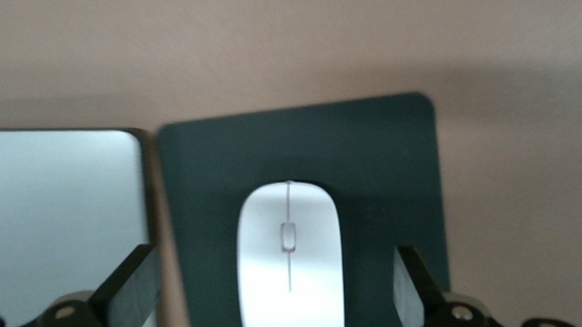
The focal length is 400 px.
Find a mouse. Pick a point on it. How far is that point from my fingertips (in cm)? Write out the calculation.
Where the fingertips would meet: pixel (276, 268), depth ≈ 16.4 cm
Mouse: pixel (288, 235), depth ≈ 21.5 cm
Ahead = object depth - fingertip depth = 21.5 - 16.4 = 5.1 cm
Right of the fingertips ≈ 0.3 cm
Down from the fingertips ≈ 0.2 cm
Distance = √(ahead² + right² + down²) = √(5.1² + 0.3² + 0.2²) = 5.1 cm
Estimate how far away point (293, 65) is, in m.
0.225
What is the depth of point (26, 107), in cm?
24.0
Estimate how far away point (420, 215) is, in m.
0.230
